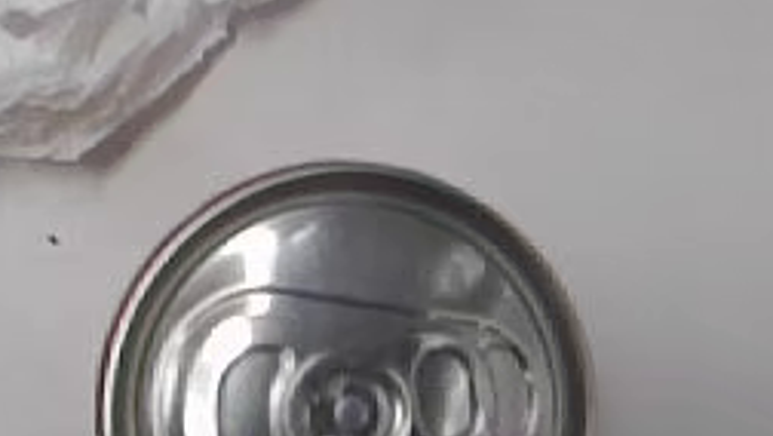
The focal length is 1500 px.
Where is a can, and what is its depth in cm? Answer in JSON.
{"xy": [348, 366], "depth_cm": 16.1}
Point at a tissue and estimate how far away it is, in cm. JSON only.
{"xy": [62, 29], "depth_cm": 26.5}
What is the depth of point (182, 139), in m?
0.301
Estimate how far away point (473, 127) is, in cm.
30.5
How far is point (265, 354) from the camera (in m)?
0.160
